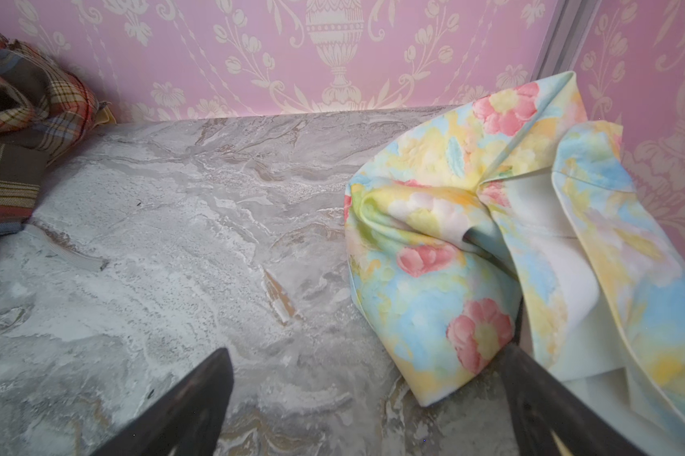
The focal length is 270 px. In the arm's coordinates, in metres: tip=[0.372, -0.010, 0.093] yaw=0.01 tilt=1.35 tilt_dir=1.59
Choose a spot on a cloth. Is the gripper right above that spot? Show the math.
Cloth: pixel (437, 264)
Where the gripper would land: (367, 432)
Gap right in the image ~ 0.045 m
Gap up in the image ~ 0.066 m
Image right, in the arm's axes = (cos(yaw), sin(yaw)) = (cos(0.01), sin(0.01)) = (1.000, 0.010)
Image up, in the arm's axes = (-sin(yaw), cos(yaw)) = (-0.010, 1.000)
Move = gap right * image right + gap up * image up = 0.045 * (1.000, 0.010) + 0.066 * (-0.010, 1.000) = (0.044, 0.066) m
Goal = tip + move = (0.372, -0.010) + (0.044, 0.066) = (0.416, 0.056) m
Length of the move = sqrt(0.044**2 + 0.066**2) = 0.079 m
Lined up (within 0.02 m)? 0.079 >= 0.02, so no
